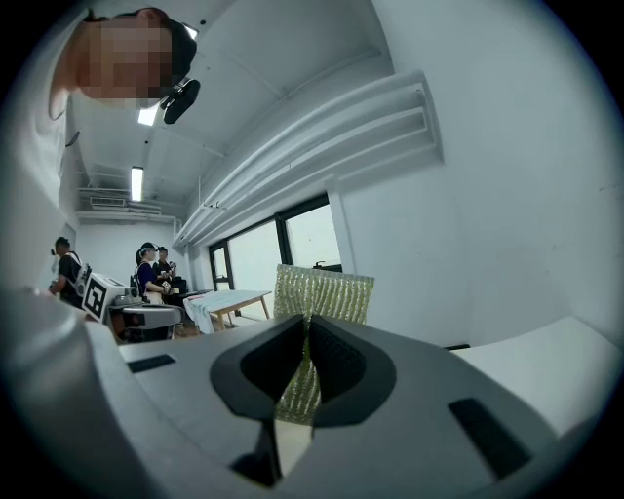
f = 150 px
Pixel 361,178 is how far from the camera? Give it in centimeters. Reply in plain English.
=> Pixel 361,178 lies at roughly 123.6 cm from the camera.
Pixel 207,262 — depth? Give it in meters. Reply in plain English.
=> In this image, the depth of pixel 207,262 is roughly 3.513 m.
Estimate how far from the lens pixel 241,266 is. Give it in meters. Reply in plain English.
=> Pixel 241,266 appears at a camera distance of 2.819 m.
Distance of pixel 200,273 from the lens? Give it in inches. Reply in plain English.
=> The distance from the camera to pixel 200,273 is 133.8 in.
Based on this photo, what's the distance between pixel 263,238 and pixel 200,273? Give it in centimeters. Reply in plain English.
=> Measured in 3D, the distance from pixel 263,238 to pixel 200,273 is 254.2 cm.
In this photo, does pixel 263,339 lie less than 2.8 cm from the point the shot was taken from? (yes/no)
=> No
